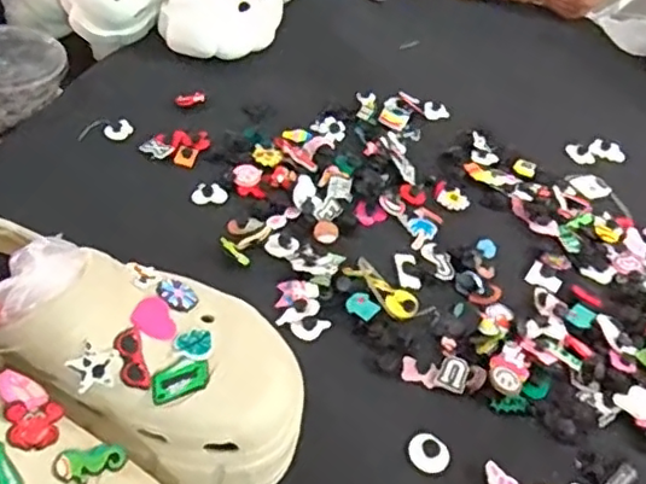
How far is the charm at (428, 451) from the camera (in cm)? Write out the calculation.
Endpoints: (406, 453), (450, 453)
Actual size ≈ 2.9 cm
Size in pixels = 450 - 406 = 44 px
Focal length ≈ 680 px
Distance from the camera = focal length × actual size / size in pixels = 680 × 2.9 / 44 = 44.8 cm
